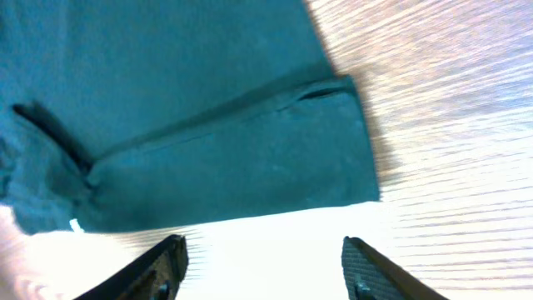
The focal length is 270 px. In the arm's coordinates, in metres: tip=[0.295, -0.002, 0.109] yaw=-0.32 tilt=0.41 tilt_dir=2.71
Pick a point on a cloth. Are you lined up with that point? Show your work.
Cloth: pixel (191, 95)
Spot straight below the gripper: (330, 140)
Gap right in the image ≈ -0.123 m
Gap up in the image ≈ 0.022 m
Image right, in the arm's axes = (cos(yaw), sin(yaw)) = (cos(-0.32), sin(-0.32)) = (0.949, -0.315)
Image up, in the arm's axes = (-sin(yaw), cos(yaw)) = (0.315, 0.949)
Move = gap right × image right + gap up × image up = -0.123 × (0.949, -0.315) + 0.022 × (0.315, 0.949) = (-0.110, 0.060) m
New position = tip + move = (0.295, -0.002) + (-0.110, 0.060) = (0.185, 0.058) m
Length of the move = √((-0.110)² + 0.060²) = 0.125 m
Lined up (within 0.02 m)? 0.125 ≥ 0.02, so no
